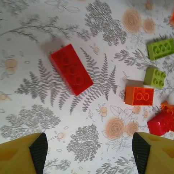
the orange lego seen at (139,96)_width (mm)	31
sensor-to-red lego seen at (71,69) distance (mm)	188
the red lego seen at (71,69) - width (mm)	32
depth reading for the orange lego seen at (139,96) (mm)	243
dist the orange lego seen at (139,96) to the red lego seen at (71,69) (mm)	129
